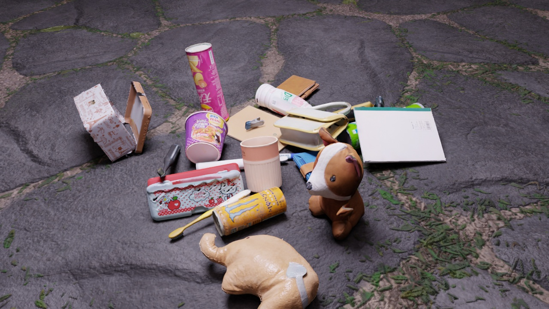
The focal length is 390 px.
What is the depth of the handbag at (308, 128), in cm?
99.1
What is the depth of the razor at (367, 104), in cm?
109.0
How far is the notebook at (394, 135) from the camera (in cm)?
95.9
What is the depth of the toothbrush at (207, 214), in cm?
81.2
